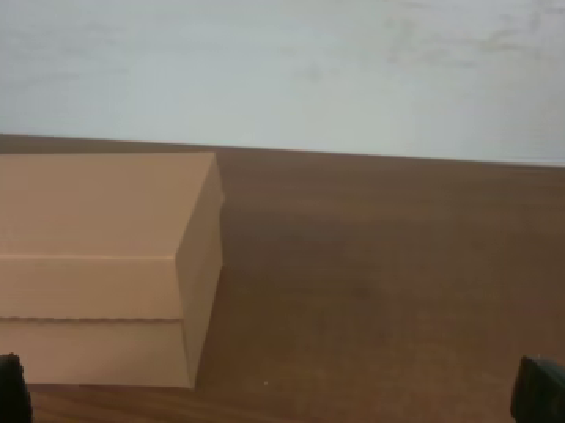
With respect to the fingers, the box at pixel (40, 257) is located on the left.
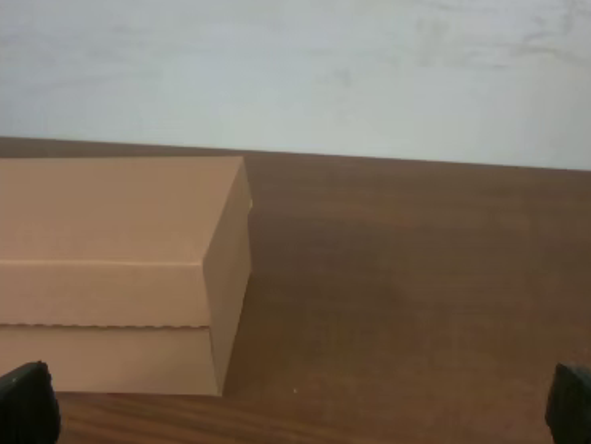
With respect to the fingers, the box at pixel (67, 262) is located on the left.
